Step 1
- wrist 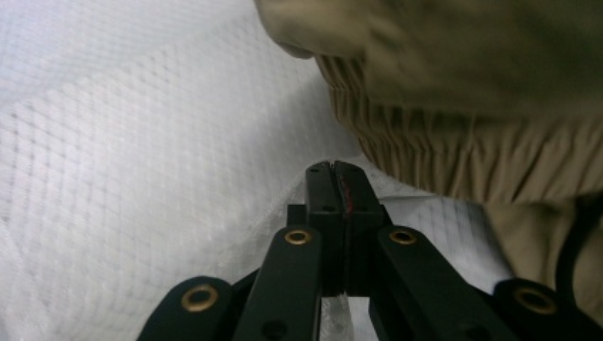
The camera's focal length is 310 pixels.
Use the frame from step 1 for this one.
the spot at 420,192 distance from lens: 154 mm
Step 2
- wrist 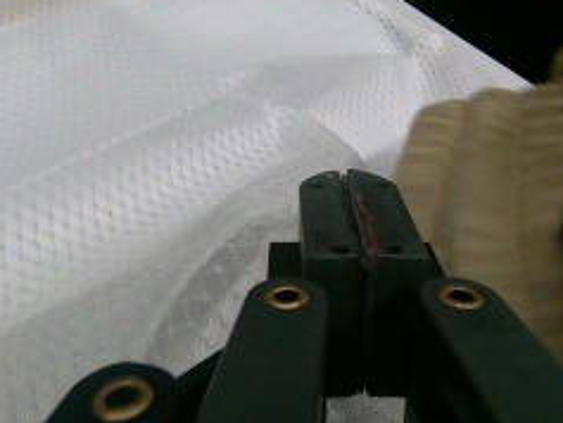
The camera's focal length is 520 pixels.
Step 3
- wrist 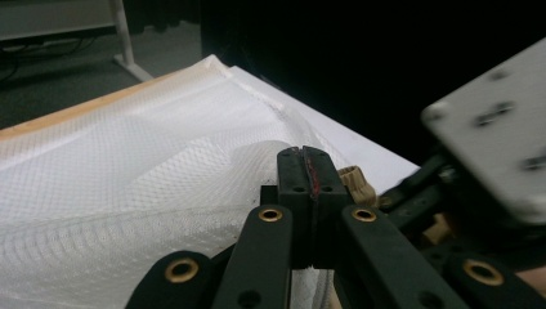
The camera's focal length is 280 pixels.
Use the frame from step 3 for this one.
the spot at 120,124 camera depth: 348 mm
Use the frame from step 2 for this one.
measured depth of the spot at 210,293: 218 mm
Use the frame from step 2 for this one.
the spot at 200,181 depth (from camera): 255 mm
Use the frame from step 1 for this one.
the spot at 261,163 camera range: 147 mm
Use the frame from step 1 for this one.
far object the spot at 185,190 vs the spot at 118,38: the spot at 118,38
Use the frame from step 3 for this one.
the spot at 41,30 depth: 1289 mm
